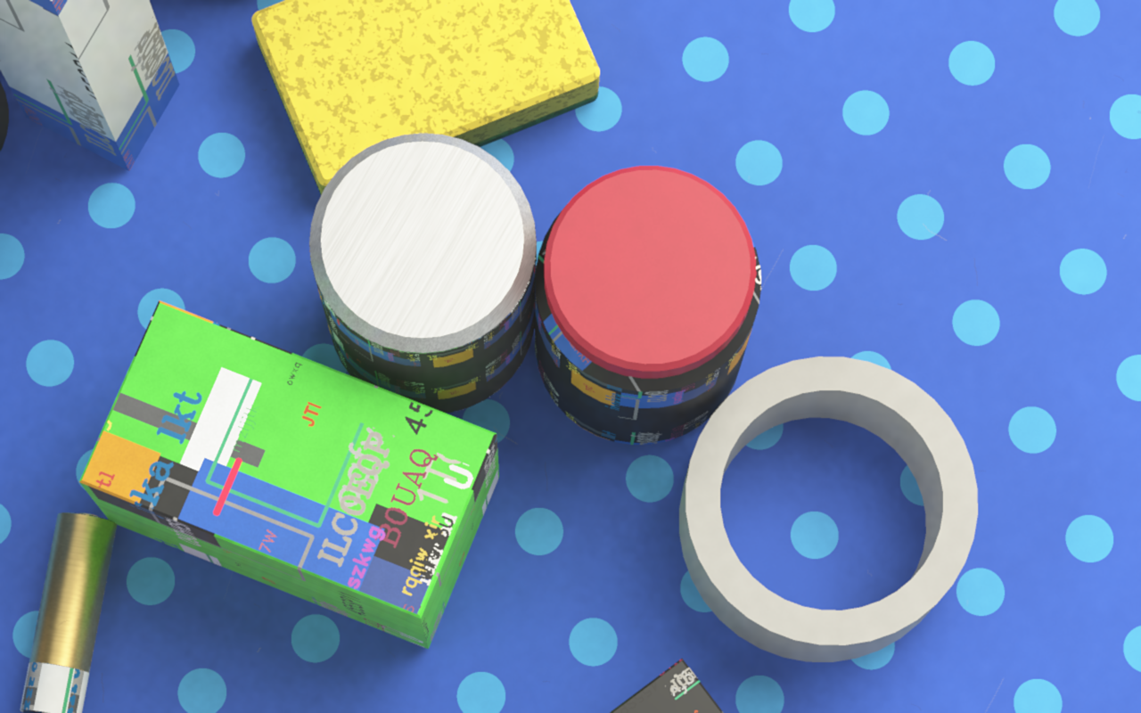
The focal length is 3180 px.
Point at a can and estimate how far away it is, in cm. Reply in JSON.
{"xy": [427, 269], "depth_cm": 103.2}
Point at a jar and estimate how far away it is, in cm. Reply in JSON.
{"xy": [644, 304], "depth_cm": 102.1}
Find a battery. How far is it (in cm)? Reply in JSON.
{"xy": [69, 614], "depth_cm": 109.6}
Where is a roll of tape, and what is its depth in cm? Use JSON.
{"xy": [873, 411], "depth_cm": 110.5}
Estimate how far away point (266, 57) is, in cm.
113.8
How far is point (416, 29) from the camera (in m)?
1.13
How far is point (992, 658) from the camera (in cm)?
111.7
